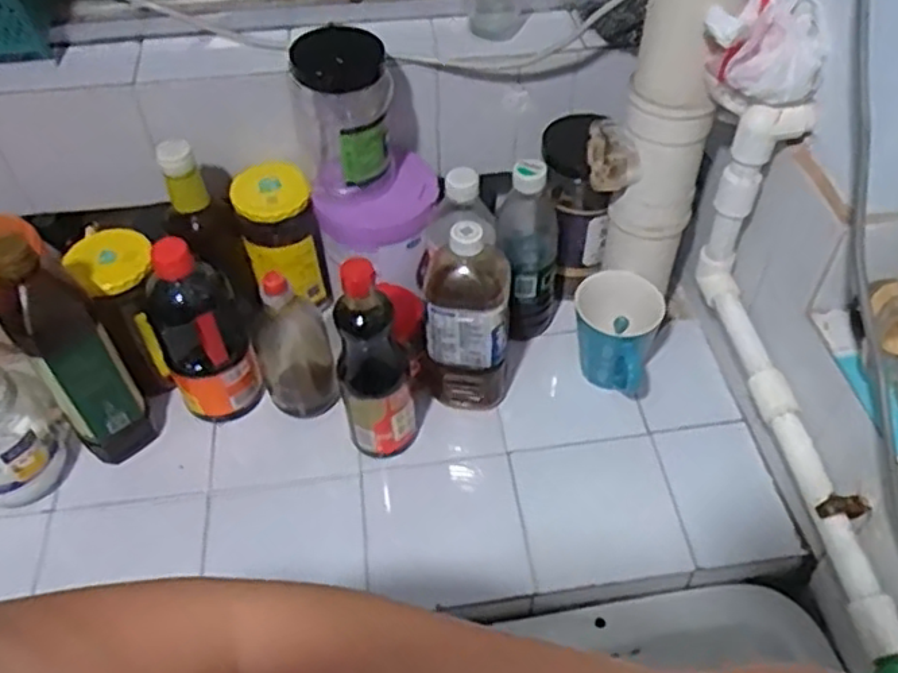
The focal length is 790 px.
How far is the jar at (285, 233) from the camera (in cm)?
84.9
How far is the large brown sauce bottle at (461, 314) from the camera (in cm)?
77.3
